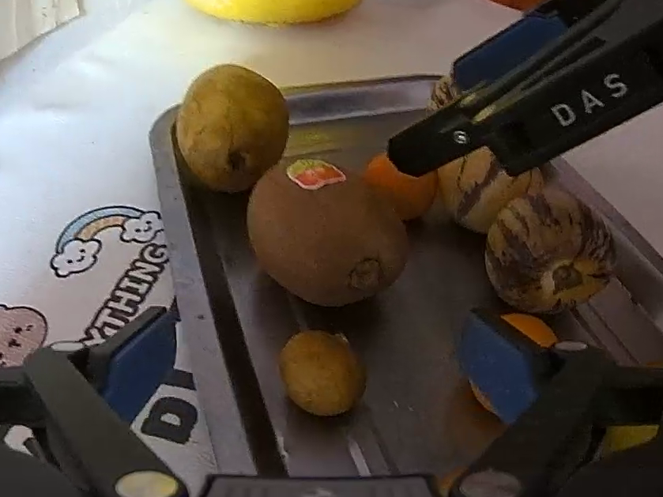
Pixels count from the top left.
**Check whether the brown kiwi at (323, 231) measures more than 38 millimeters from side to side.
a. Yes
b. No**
a

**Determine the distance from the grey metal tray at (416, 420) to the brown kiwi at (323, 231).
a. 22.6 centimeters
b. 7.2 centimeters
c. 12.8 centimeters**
b

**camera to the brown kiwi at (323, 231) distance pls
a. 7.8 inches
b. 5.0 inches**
a

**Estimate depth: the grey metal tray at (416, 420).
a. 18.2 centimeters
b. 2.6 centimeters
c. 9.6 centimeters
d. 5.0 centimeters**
a

